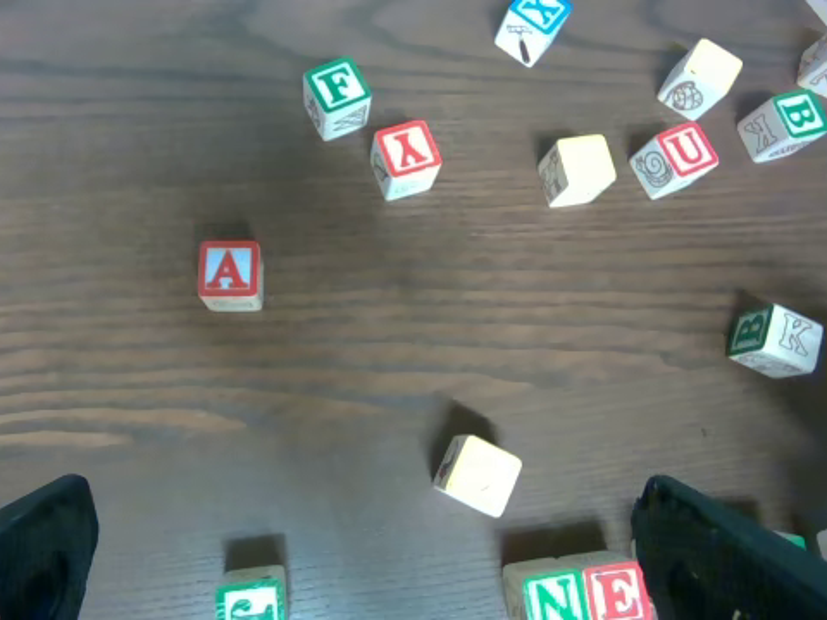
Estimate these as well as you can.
<question>If one sentence says the block at (703, 76) is not left of centre and another says the block at (703, 76) is not right of centre, which sentence is wrong, the second or the first?</question>
<answer>the second</answer>
<question>Which side of the pale cube at (576, 169), right or left from the camera's view, can a gripper come in from sideways with no risk of bumping the block at (703, 76)?</question>
<answer>left</answer>
<question>Would turning the camera left reduce the error in centring the pale cube at (576, 169)?</question>
<answer>no</answer>
